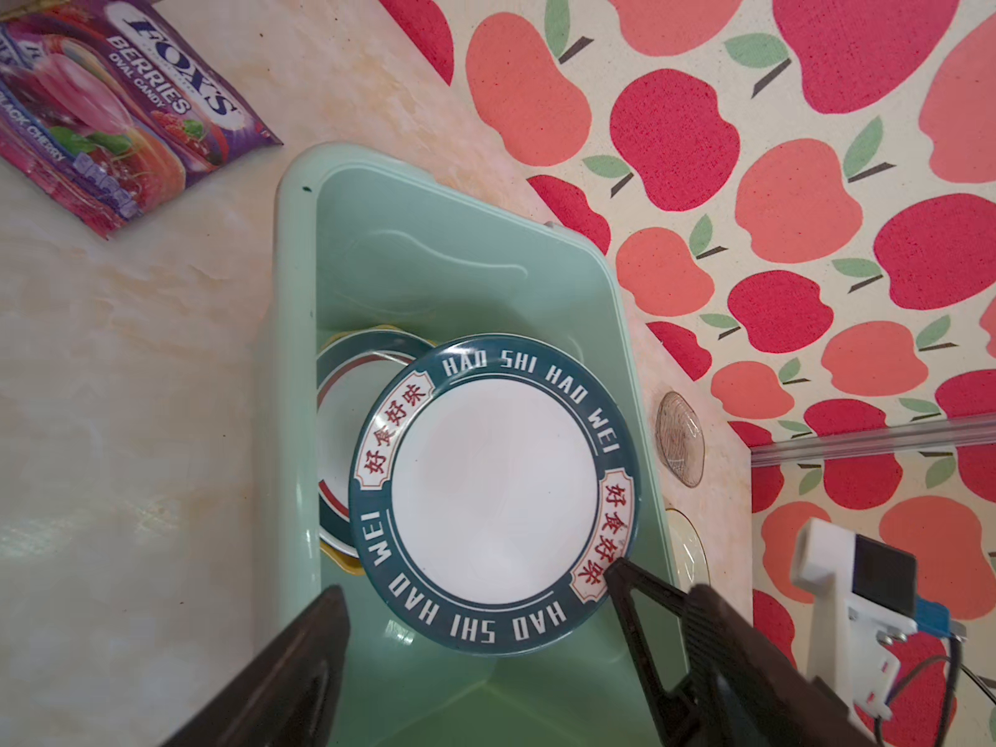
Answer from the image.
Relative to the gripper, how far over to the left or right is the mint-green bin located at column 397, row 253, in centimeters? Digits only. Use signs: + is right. -7.9
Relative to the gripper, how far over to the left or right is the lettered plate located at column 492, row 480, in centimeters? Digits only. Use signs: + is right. -1.4
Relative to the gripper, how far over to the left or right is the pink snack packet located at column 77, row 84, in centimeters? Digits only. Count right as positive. -28.0
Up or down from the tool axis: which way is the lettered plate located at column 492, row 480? down
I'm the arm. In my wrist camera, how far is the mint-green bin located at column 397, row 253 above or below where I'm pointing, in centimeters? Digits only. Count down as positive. -2.5
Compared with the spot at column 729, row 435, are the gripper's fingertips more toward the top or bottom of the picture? bottom
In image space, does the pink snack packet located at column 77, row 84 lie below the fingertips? no
